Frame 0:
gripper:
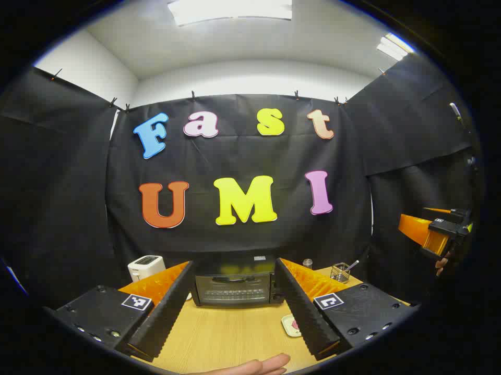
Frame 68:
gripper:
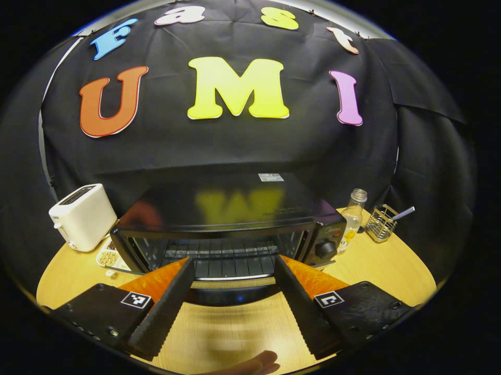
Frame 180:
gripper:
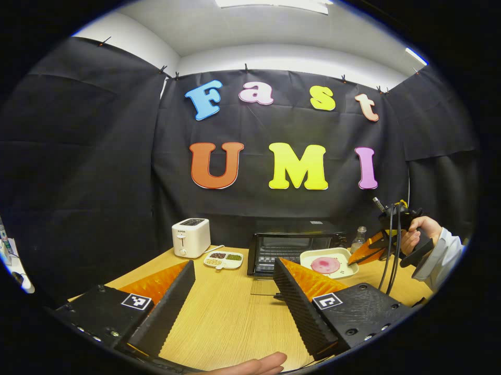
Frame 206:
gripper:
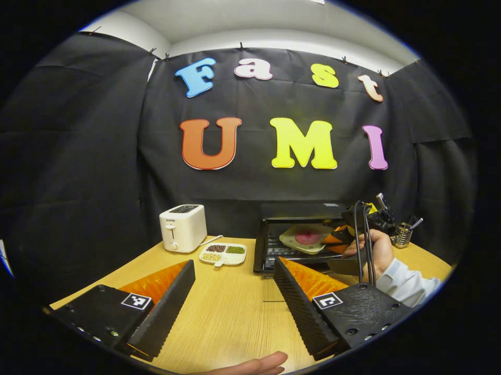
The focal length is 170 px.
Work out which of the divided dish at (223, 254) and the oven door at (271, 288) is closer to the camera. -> The oven door is closest.
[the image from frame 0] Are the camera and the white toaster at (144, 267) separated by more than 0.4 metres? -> yes
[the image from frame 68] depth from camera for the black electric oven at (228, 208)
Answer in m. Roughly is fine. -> Roughly 0.22 metres.
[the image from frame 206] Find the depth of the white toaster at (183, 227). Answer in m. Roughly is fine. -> Maybe 0.49 metres.
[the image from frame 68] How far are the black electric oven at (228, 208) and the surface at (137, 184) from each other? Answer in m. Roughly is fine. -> They're about 0.43 metres apart.
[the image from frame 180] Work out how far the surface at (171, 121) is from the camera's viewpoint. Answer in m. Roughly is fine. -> Approximately 0.85 metres.
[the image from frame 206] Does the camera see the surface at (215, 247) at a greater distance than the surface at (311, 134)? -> no
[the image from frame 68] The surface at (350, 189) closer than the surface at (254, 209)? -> no
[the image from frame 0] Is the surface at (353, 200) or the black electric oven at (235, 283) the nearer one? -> Closer: the black electric oven at (235, 283)
